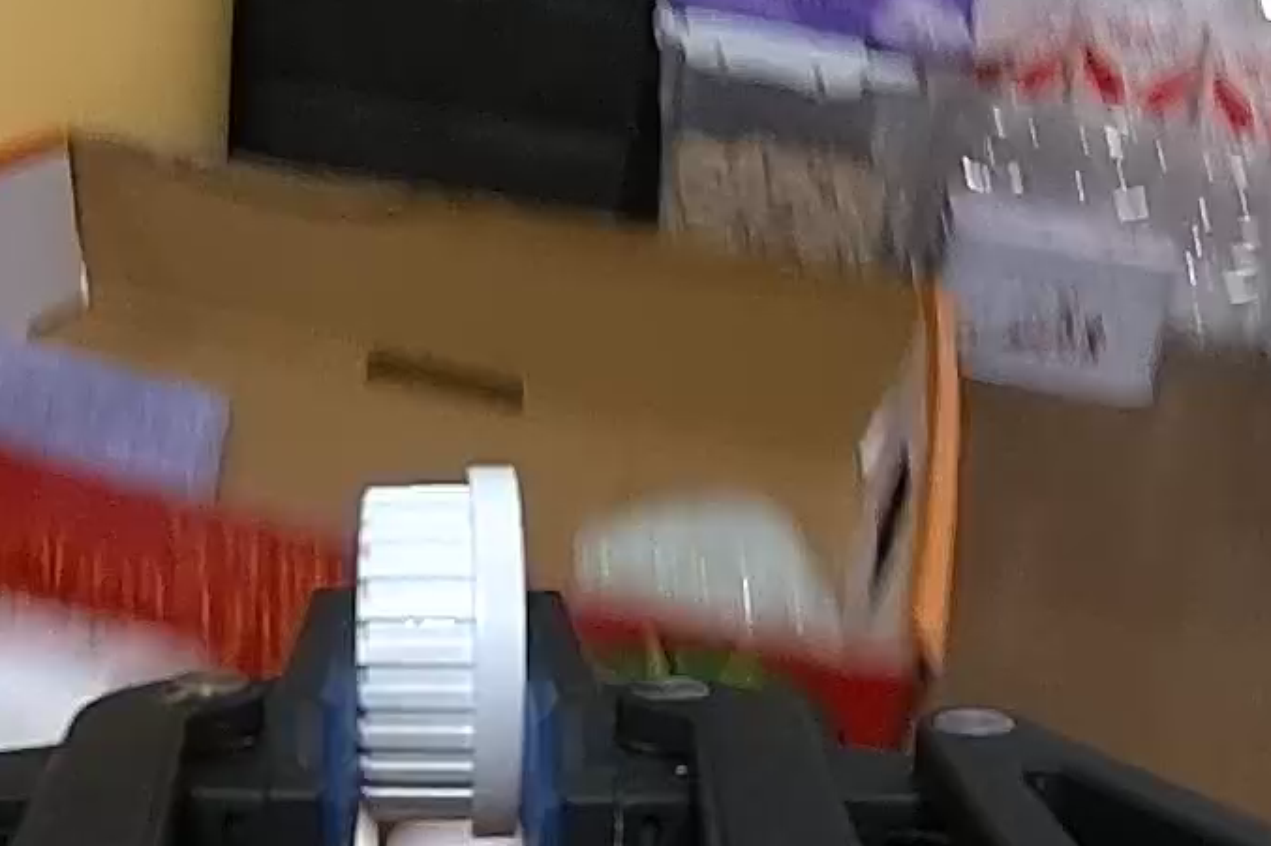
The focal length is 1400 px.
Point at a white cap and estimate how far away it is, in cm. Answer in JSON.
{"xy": [436, 544], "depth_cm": 12.1}
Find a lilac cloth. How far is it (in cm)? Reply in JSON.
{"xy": [72, 409], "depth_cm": 41.9}
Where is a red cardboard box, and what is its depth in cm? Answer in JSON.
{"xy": [385, 332], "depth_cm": 50.4}
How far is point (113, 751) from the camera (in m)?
0.086
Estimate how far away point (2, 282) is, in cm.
49.1
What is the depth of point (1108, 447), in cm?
49.7
